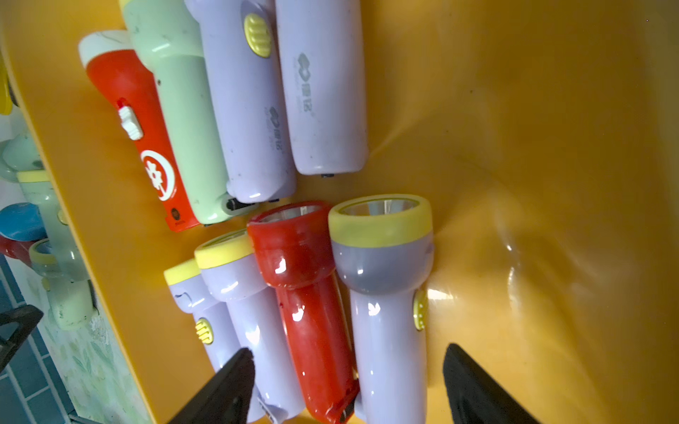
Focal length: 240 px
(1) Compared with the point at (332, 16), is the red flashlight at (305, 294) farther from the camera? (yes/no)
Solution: Yes.
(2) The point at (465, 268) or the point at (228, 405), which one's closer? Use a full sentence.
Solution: Of the point at (228, 405) and the point at (465, 268), the shallower in depth is the point at (228, 405).
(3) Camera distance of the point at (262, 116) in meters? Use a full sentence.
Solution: The point at (262, 116) has a depth from the camera of 0.116m.
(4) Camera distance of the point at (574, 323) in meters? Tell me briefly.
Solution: The depth at the point at (574, 323) is 0.105m.
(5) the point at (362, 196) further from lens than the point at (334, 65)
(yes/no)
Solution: Yes.
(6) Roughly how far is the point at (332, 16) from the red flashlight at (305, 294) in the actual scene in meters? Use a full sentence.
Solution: The segment joining the point at (332, 16) and the red flashlight at (305, 294) has a length of 0.110m.
